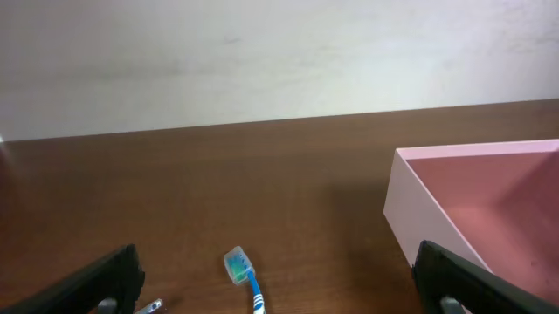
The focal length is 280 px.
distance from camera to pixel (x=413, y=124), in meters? About 0.576 meters.
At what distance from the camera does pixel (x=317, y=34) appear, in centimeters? About 55.0 centimeters.
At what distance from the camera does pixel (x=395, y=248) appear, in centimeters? About 30.9 centimeters.
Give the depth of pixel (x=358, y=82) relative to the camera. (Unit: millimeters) About 604 millimeters.
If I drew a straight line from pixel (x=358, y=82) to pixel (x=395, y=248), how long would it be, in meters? About 0.395 meters.
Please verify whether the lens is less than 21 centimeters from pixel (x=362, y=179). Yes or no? No.
